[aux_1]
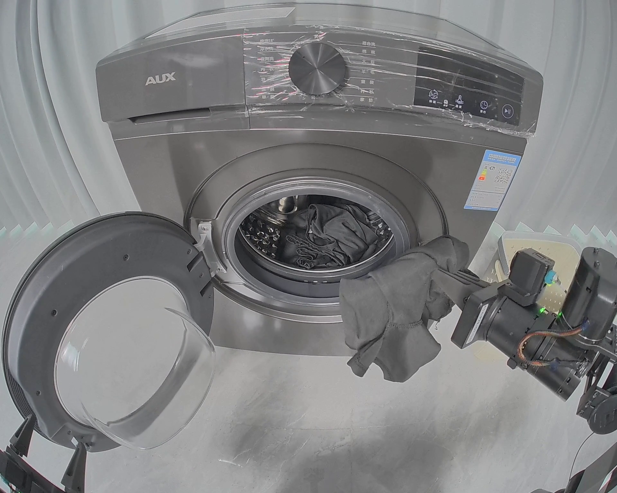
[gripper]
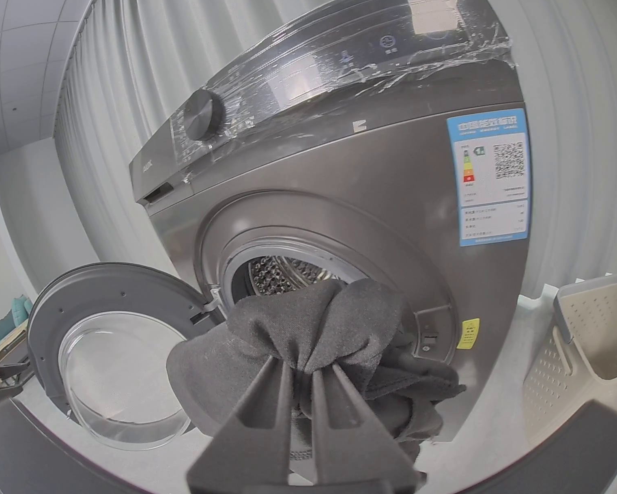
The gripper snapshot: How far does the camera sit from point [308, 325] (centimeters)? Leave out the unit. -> 7.8
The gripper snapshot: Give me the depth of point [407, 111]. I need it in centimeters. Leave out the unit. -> 13.6
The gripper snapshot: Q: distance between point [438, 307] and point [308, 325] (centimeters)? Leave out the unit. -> 20.9
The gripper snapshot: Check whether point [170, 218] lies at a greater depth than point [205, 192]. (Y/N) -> Y.
